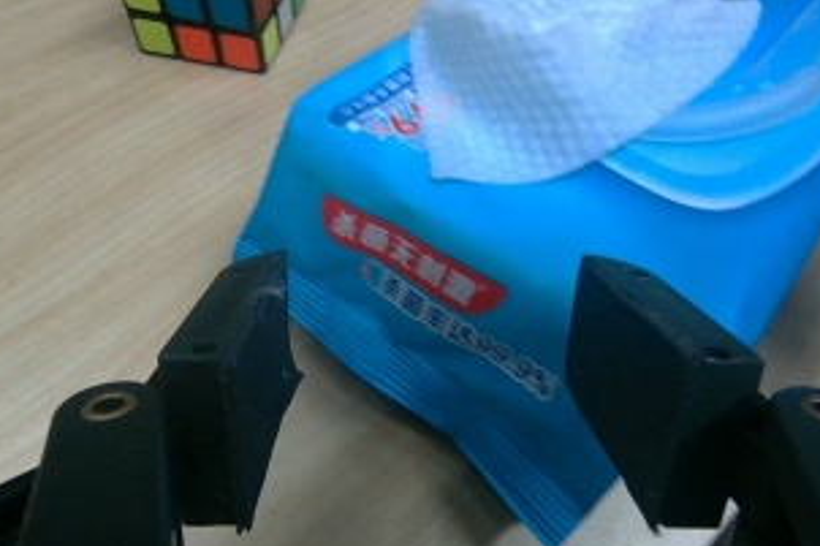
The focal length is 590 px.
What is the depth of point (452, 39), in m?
0.15
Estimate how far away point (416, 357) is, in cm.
14.5
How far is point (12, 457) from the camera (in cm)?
15.6
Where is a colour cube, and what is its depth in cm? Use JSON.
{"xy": [210, 1], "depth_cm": 21.9}
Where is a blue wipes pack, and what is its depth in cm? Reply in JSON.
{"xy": [435, 259], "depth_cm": 13.0}
